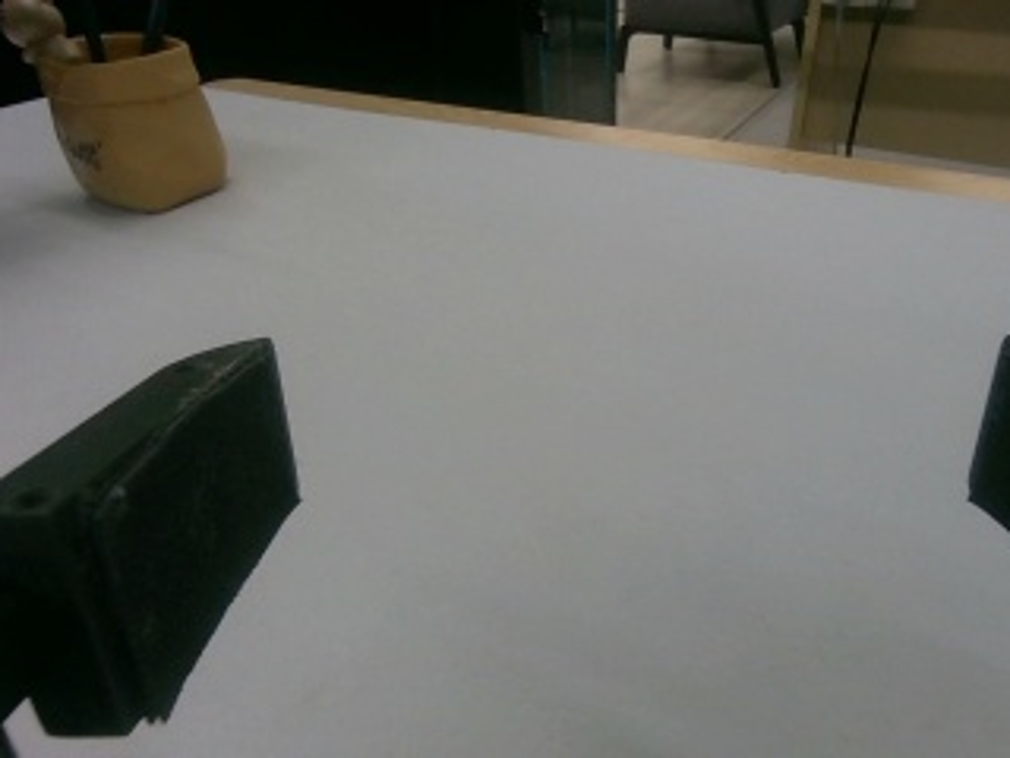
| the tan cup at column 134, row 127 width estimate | 7.7 centimetres |
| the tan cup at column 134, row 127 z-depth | 34.9 centimetres |
